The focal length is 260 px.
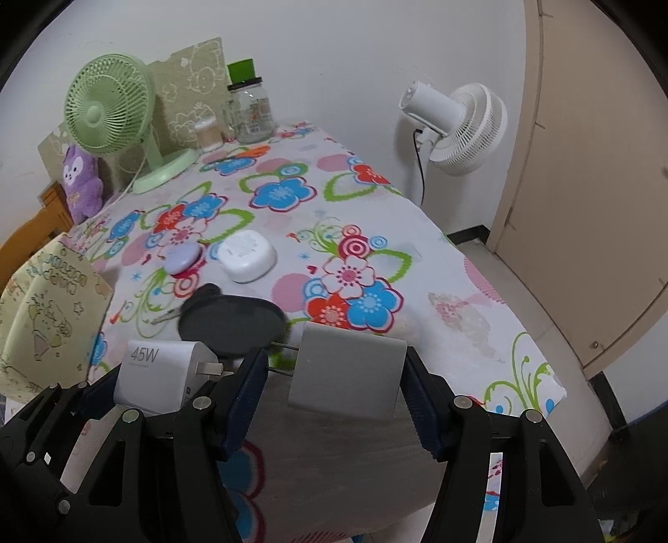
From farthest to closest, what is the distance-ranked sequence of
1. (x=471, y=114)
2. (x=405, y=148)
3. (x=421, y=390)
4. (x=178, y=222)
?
(x=405, y=148) → (x=471, y=114) → (x=178, y=222) → (x=421, y=390)

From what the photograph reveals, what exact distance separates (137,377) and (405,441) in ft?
0.494

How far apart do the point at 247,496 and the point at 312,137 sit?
0.519 m

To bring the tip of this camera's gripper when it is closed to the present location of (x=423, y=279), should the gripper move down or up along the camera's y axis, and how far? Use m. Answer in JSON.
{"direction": "up", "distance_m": 0.042}

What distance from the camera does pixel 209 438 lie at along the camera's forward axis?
0.203ft

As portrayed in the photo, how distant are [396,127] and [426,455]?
0.812 metres

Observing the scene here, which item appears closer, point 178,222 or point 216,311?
point 216,311

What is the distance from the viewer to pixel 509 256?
1063 millimetres

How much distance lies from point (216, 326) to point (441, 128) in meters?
0.663

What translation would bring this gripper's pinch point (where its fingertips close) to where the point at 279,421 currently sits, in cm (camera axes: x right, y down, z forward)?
(-3.2, 4.2, 0.3)

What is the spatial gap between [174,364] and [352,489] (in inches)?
4.42

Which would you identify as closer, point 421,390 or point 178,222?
point 421,390

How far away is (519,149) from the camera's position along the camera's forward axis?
748 mm

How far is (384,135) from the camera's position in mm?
673

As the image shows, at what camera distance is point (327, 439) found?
124mm

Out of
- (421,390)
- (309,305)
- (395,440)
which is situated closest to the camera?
(421,390)

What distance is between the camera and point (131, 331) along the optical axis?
0.182 meters

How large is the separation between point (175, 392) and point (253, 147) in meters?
0.484

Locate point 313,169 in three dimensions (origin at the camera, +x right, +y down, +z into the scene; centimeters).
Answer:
(-2.5, -16.0, 32.8)

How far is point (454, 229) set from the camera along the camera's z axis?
112.9cm

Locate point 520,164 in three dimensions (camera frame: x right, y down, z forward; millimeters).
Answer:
(800, -517, 781)

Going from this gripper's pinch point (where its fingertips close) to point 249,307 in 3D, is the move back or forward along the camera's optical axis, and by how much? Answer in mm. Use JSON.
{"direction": "forward", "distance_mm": 42}

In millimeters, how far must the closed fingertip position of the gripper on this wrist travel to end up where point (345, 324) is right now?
44

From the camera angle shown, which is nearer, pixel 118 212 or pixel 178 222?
pixel 178 222

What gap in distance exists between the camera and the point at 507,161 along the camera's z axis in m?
0.832

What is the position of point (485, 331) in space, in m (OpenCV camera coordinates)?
(0.107, 0.032, 0.153)

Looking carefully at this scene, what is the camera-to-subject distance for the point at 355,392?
9.9 cm
